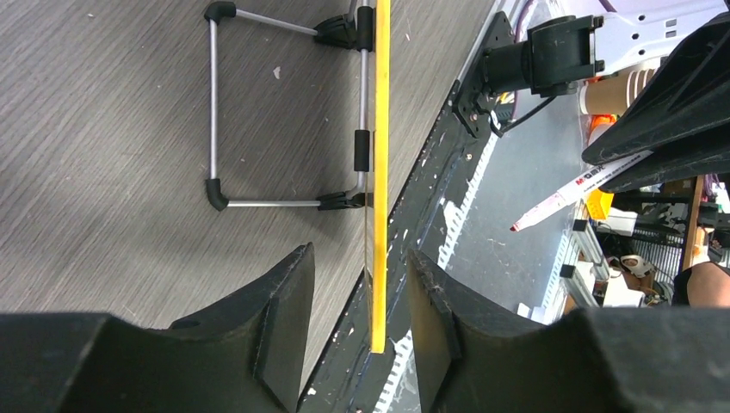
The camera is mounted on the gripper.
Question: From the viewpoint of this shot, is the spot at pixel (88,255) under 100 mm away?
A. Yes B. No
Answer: B. No

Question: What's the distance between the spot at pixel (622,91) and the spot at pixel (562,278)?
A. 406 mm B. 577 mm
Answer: A. 406 mm

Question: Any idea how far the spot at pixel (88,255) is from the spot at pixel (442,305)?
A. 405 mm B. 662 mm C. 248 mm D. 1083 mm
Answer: C. 248 mm

